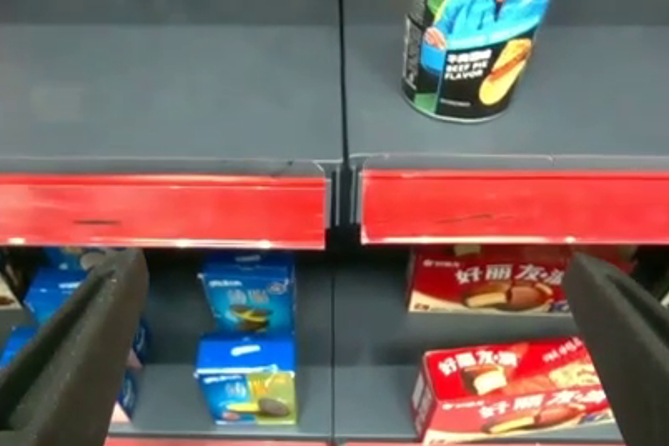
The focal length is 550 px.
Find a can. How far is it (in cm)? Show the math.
Pixel: (473, 25)
Edges: (405, 53), (530, 53)
Size in pixels = 530 − 405 = 125 px
True size ≈ 6.6 cm
Distance = focal length × true size / size in pixels = 550 × 6.6 / 125 = 29.0 cm
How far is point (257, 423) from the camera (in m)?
0.657
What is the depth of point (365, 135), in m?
0.304
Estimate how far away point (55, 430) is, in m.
0.081
